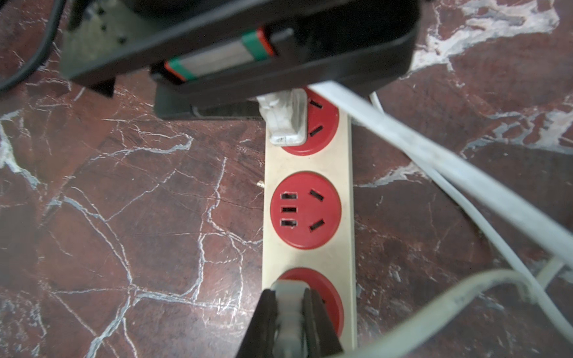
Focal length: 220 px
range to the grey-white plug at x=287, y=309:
3.5 inches.
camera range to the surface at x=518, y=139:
4.9 inches.
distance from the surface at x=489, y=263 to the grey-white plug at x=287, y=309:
4.6 inches.
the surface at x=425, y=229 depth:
5.1 inches.
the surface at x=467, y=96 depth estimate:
5.3 inches.
